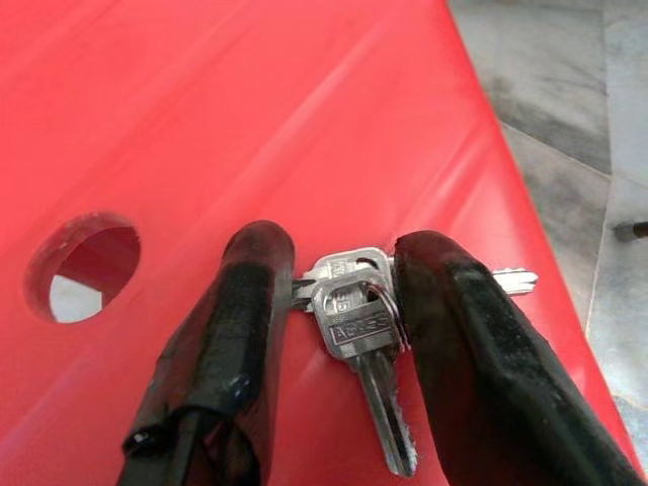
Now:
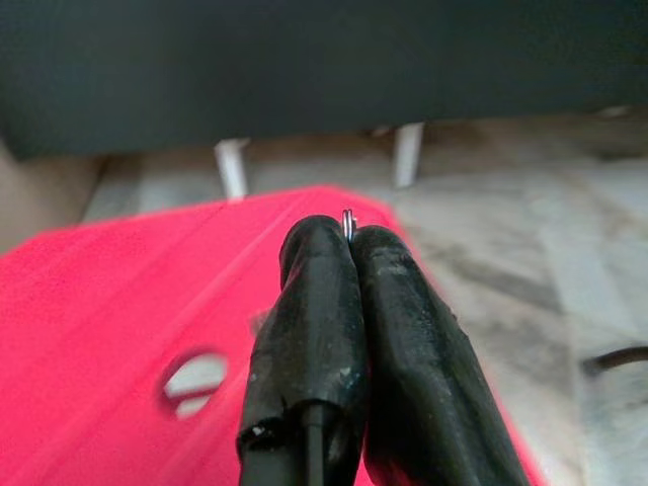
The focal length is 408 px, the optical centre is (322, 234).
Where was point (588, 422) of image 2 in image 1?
[603, 288]
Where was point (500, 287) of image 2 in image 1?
[543, 135]
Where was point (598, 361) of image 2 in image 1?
[633, 228]
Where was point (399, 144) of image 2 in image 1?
out of view
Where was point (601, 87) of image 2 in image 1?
out of view
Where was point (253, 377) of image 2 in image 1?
on the gripper
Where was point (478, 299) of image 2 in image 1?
[514, 147]
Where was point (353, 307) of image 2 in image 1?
on the gripper
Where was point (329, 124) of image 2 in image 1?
out of view
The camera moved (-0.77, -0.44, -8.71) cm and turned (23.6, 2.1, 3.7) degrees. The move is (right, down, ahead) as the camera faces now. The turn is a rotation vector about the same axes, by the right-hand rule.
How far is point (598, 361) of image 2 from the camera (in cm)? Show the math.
Match in image 1: (633, 228)
Lens distortion: small
With the camera's turn undone = (633, 228) rotated by (-23.6, -2.1, -3.7) degrees = (636, 381)
Disparity in x = 636 - 598 = 38 px
Pixels from centre = 636 - 322 = 314 px
Depth = (focal length * move right - pixels from centre * move ahead) / disparity = (408 * (-0.77) - 314 * (-8.71)) / 38 = (-314.16 - (-2734.94)) / 38 = 2420.78 / 38 = 63.7 cm
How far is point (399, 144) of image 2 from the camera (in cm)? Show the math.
Match in image 1: out of view, so can't triangulate
Depth ~ 91.4 cm
